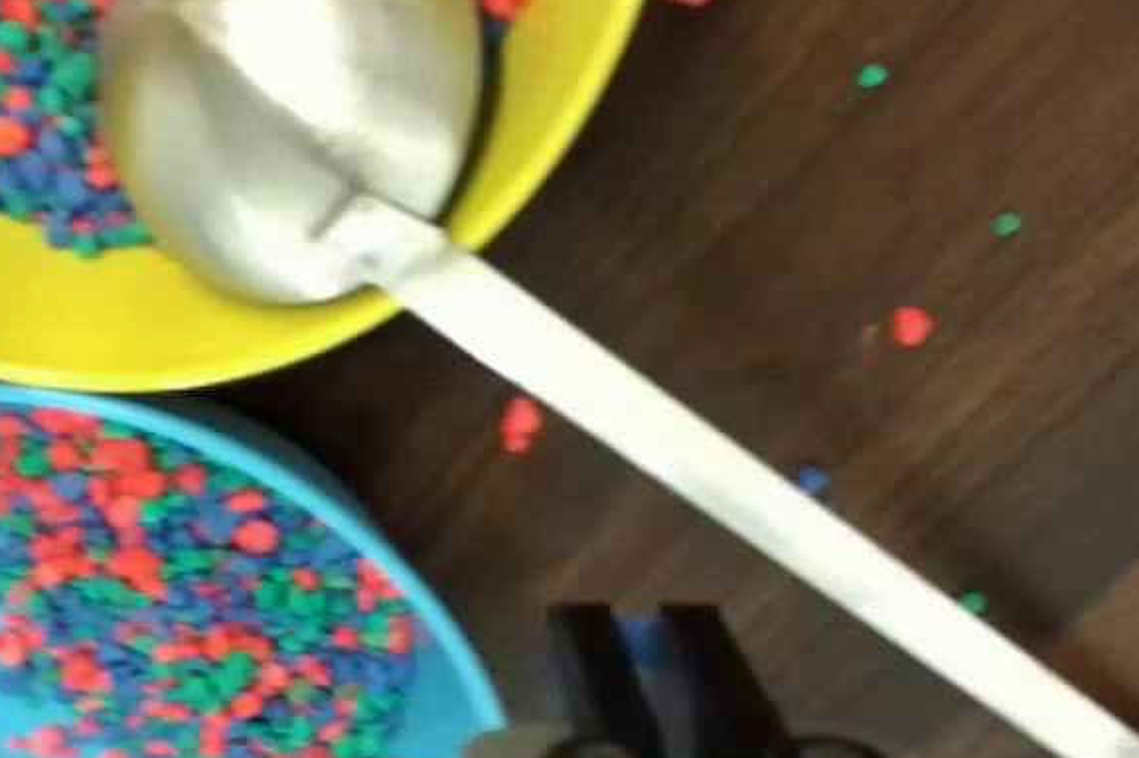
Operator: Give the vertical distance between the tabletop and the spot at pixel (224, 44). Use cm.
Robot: Approximately 6.5 cm.
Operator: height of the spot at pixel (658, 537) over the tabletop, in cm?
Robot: Approximately 0.0 cm.
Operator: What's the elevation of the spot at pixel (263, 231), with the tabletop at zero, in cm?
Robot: Approximately 7.0 cm.
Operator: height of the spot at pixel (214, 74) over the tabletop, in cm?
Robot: Approximately 6.6 cm.
